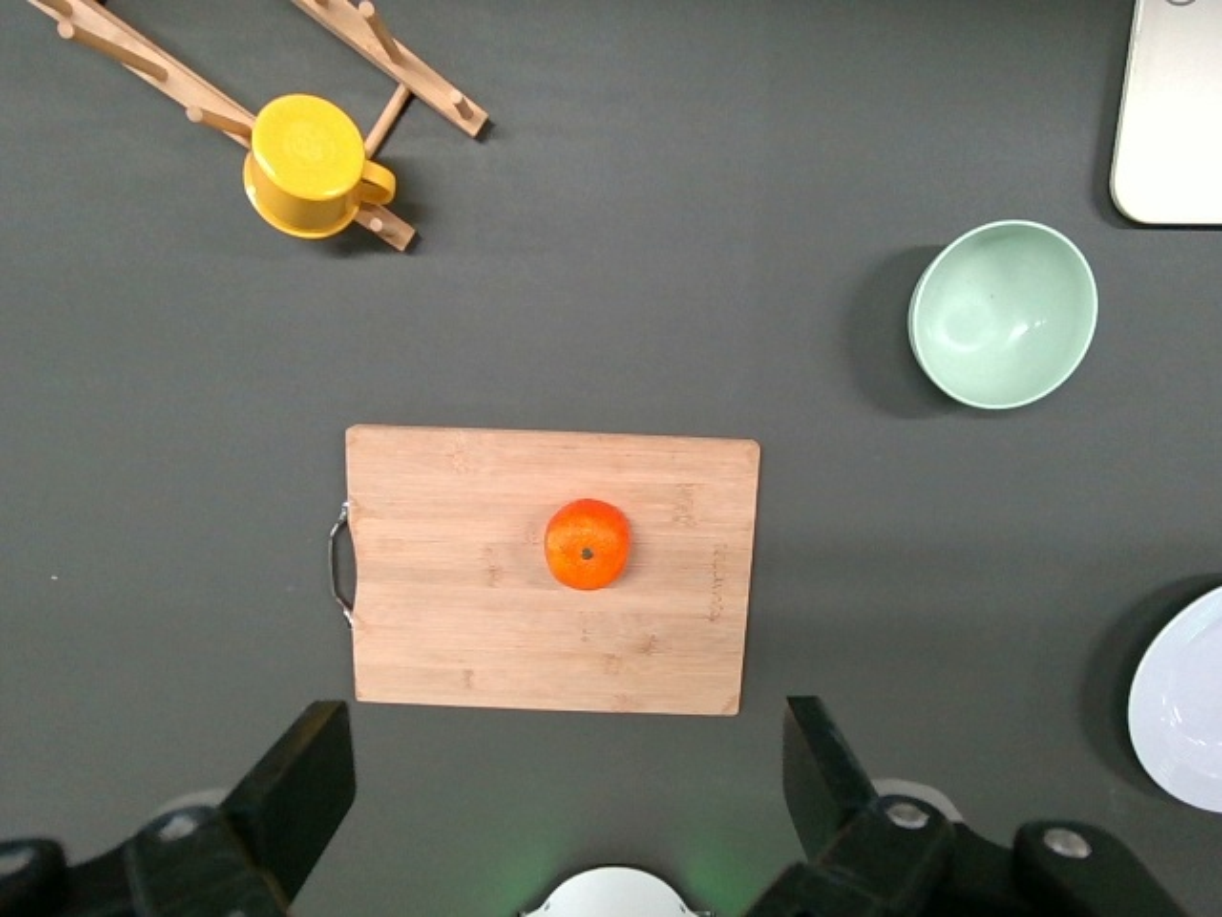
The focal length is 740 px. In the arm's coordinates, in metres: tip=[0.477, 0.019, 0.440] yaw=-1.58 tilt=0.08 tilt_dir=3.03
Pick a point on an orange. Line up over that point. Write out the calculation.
Orange: pixel (587, 539)
Spot straight below the gripper: (608, 452)
Gap right in the picture ≈ -0.015 m
Gap up in the picture ≈ -0.056 m
Picture right, in the arm's axes = (cos(yaw), sin(yaw)) = (cos(-1.58), sin(-1.58)) = (-0.009, -1.000)
Picture up, in the arm's axes = (-sin(yaw), cos(yaw)) = (1.000, -0.009)
Move = gap right × picture right + gap up × picture up = -0.015 × (-0.009, -1.000) + (-0.056) × (1.000, -0.009) = (-0.056, 0.016) m
Target = tip + move = (0.477, 0.019) + (-0.056, 0.016) = (0.421, 0.035) m
Distance to move = √((-0.056)² + 0.016²) = 0.058 m
Lined up to begin with (within 0.02 m)? 0.058 ≥ 0.02, so no
